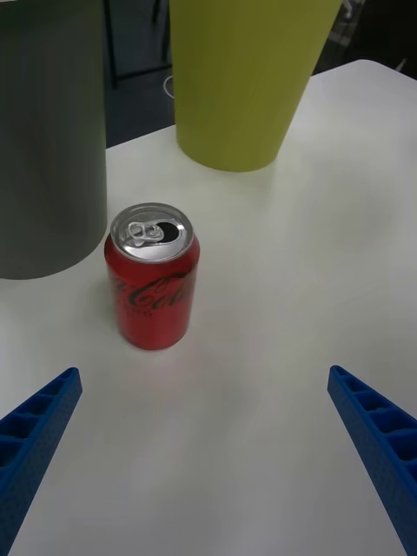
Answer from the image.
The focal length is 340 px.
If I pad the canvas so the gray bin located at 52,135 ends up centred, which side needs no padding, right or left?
Right.
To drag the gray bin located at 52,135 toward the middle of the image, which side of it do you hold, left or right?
Right.
